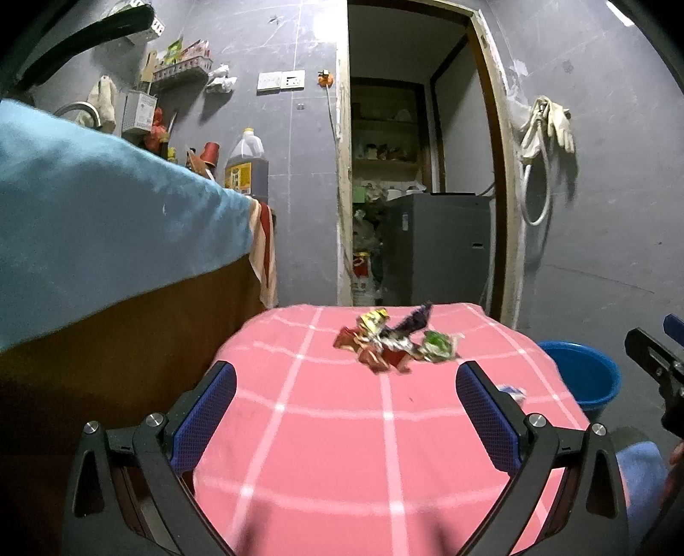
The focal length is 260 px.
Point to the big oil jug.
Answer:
(245, 164)

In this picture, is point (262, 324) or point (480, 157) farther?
point (480, 157)

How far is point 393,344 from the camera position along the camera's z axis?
0.330 meters

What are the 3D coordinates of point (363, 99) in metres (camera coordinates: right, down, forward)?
(0.170, -1.675, 1.877)

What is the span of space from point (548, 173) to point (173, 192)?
3.721 ft

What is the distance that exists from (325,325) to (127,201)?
1.189 ft

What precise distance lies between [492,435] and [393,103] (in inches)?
99.21

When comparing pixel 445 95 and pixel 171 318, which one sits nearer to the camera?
pixel 171 318

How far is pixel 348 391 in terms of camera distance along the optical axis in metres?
0.269

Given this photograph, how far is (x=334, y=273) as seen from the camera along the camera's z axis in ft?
2.883

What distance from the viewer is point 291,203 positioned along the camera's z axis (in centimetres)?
81.4

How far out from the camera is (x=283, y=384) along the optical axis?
27.3cm

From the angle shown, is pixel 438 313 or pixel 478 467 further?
pixel 438 313

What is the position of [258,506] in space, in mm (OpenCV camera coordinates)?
(-59, 151, 128)

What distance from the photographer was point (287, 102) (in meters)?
0.731

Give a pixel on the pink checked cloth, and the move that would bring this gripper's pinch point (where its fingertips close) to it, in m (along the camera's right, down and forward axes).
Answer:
(342, 427), offset (-0.001, 0.092, 0.084)

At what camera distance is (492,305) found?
1.085 meters

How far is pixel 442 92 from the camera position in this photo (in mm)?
1571

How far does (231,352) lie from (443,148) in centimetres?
212.3
